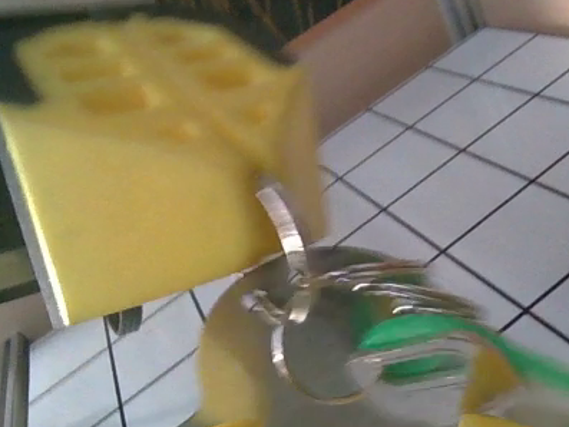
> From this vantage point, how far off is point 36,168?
Approx. 81 millimeters
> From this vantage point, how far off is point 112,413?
Approx. 516 millimeters
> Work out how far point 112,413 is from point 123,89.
Approx. 484 millimeters
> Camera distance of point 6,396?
Approx. 629 millimeters
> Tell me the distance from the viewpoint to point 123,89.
Approx. 93 millimeters
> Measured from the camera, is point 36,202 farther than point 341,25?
No
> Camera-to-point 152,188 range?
Approx. 78 millimeters
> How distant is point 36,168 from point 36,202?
Approx. 5 millimeters
